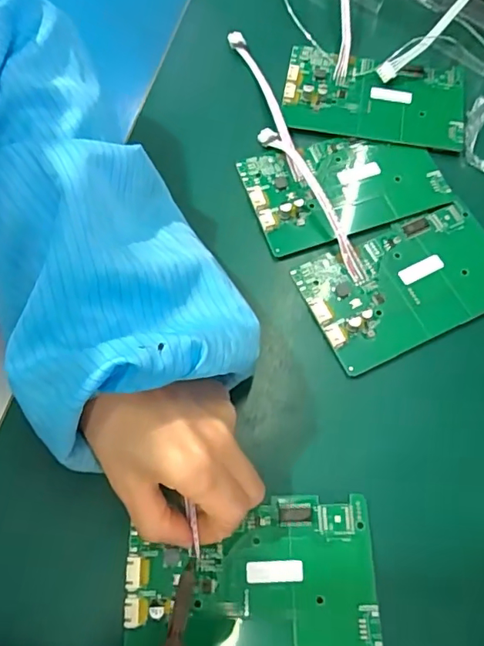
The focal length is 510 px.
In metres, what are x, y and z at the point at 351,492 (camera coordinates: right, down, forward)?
(0.062, 0.097, 0.289)

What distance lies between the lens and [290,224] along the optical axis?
0.34 meters

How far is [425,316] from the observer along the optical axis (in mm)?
324

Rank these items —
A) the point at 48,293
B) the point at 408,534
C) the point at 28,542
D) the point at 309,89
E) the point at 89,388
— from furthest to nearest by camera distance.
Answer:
the point at 309,89, the point at 28,542, the point at 408,534, the point at 48,293, the point at 89,388

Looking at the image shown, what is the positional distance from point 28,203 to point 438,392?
0.26 m

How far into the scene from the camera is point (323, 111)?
1.243ft

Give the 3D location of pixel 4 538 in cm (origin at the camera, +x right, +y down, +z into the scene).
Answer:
(-14.7, 13.4, 31.5)

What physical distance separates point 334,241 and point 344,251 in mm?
12

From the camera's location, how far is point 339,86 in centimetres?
38.3

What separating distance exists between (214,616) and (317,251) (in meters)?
0.23

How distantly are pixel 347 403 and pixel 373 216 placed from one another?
0.13 metres

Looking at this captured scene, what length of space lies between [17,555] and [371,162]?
34.7 cm

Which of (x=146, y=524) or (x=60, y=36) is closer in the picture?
(x=146, y=524)

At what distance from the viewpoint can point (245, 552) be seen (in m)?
0.28

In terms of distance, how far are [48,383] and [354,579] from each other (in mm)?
189

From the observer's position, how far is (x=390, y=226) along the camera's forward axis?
13.65 inches

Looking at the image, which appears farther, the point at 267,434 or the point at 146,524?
the point at 267,434

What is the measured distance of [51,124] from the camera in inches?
11.01

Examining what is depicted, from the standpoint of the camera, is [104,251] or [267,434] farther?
[267,434]

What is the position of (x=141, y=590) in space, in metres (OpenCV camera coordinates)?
(-0.053, 0.142, 0.268)

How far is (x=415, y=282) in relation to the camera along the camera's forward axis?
331 mm

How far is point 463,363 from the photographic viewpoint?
318 mm

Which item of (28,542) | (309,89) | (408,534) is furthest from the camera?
(309,89)
